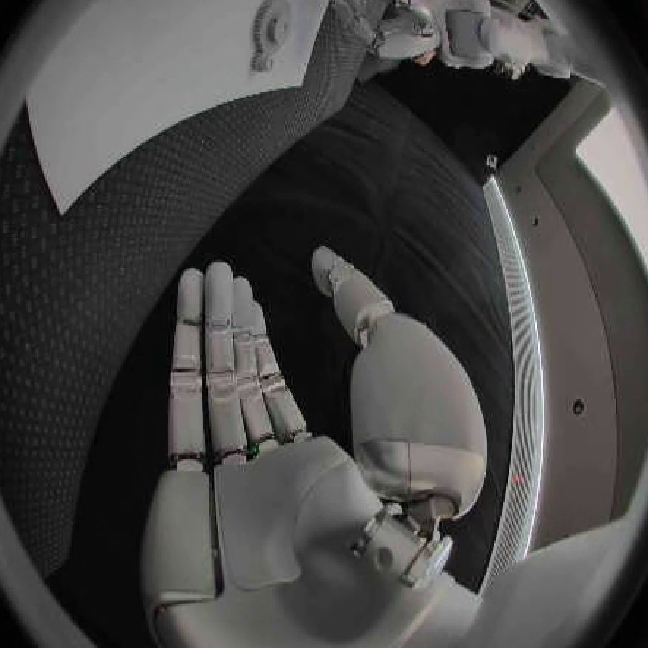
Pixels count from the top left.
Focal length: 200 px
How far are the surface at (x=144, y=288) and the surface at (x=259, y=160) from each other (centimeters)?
25.7 cm

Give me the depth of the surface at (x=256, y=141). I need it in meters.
0.251 m

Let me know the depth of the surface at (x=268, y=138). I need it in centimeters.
27.7 cm

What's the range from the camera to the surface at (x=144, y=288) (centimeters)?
17.2 cm

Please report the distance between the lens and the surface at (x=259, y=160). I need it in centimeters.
29.5 cm

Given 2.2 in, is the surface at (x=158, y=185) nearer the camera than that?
no

